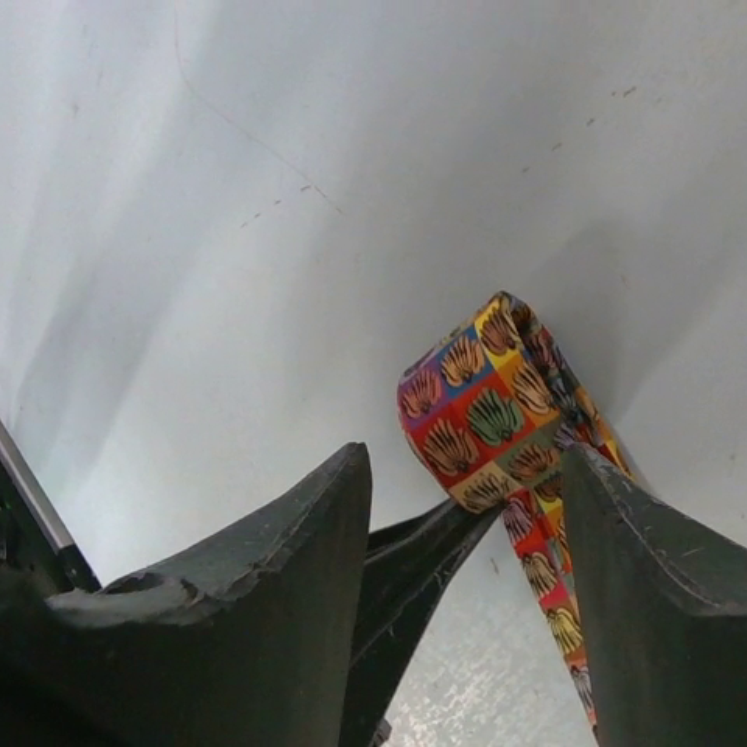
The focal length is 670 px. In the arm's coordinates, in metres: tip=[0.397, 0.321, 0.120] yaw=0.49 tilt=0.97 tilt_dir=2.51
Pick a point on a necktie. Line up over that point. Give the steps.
Necktie: pixel (495, 405)
Going straight down, the gripper lands at: (629, 410)
Gap right in the picture: about -0.029 m
Gap up in the picture: about 0.004 m
Picture right, in the arm's axes = (cos(yaw), sin(yaw)) = (cos(0.49), sin(0.49)) = (0.882, 0.471)
Picture up, in the arm's axes = (-sin(yaw), cos(yaw)) = (-0.471, 0.882)
Move = gap right * picture right + gap up * picture up = -0.029 * (0.882, 0.471) + 0.004 * (-0.471, 0.882) = (-0.027, -0.010) m
New position = tip + move = (0.397, 0.321) + (-0.027, -0.010) = (0.370, 0.311) m
Distance to move = sqrt((-0.027)^2 + (-0.010)^2) = 0.029 m
Lined up already (within 0.02 m)? 0.029 >= 0.02, so no
